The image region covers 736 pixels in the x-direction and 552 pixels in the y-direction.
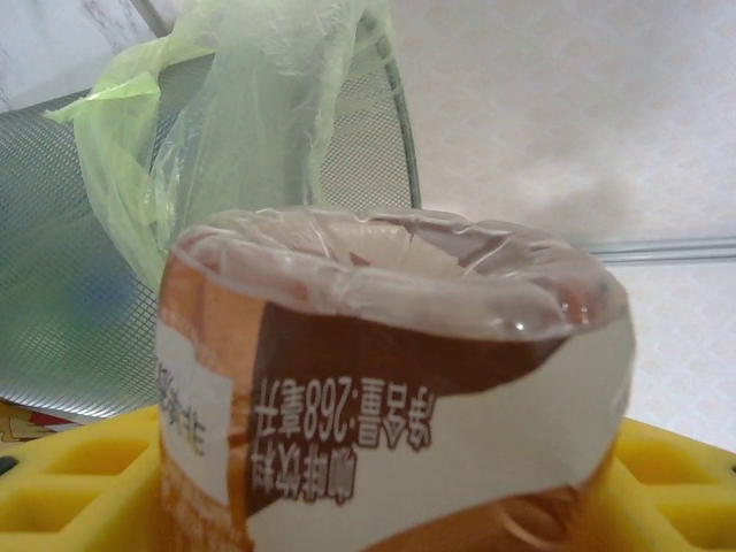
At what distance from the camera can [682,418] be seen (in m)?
0.719

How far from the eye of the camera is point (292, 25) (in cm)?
15.1

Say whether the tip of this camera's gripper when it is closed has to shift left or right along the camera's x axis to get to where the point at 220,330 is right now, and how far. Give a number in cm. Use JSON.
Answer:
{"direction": "left", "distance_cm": 1.9}

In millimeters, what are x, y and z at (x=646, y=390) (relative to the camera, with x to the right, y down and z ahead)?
(472, 196, 750)

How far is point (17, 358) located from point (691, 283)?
962 millimetres

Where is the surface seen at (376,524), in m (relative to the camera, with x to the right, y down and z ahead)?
(0.001, 0.029, 0.051)

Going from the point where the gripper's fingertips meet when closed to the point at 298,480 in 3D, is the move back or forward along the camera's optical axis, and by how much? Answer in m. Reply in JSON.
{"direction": "back", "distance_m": 0.044}

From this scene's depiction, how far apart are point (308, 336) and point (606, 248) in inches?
36.40

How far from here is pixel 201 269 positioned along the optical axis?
0.061m

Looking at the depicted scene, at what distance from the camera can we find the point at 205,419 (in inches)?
2.19

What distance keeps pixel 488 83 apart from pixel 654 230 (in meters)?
0.468

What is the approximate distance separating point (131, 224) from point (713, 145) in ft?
2.311

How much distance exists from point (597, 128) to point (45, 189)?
0.606m

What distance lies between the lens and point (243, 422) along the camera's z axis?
0.053 meters

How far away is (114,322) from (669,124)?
650 mm

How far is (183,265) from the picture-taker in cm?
6.2

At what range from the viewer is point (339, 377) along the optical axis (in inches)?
2.08

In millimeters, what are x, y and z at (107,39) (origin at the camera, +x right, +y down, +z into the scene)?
(-245, -222, 421)

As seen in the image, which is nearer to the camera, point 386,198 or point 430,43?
point 386,198

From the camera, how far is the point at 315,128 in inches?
5.72

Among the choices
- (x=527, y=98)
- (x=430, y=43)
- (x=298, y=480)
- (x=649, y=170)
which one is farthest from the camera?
(x=649, y=170)

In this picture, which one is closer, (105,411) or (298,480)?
(298,480)

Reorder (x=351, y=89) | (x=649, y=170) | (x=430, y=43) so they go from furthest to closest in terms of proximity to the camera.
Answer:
(x=649, y=170)
(x=430, y=43)
(x=351, y=89)

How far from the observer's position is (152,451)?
67 millimetres

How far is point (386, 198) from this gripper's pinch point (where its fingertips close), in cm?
31.0

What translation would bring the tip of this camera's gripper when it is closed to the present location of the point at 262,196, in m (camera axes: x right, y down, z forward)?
(-0.035, -0.056, 0.054)
